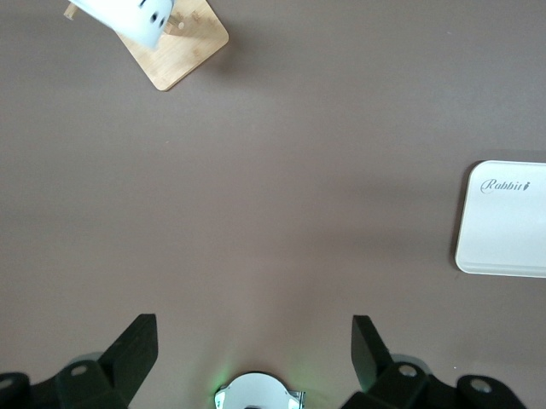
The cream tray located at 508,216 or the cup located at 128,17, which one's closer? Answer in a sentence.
It looks like the cup is nearer.

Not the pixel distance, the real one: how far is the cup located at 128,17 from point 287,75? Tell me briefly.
0.322 m or so.

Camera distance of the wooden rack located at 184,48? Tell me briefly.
0.577 m.

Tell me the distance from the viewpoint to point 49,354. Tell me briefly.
Approximately 0.740 m.

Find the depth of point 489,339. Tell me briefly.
Close to 0.684 m.

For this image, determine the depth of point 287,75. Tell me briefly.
0.588 m.

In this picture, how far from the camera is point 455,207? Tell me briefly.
Looks like 0.627 m.

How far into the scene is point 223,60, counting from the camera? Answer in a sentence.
I'd estimate 0.587 m.

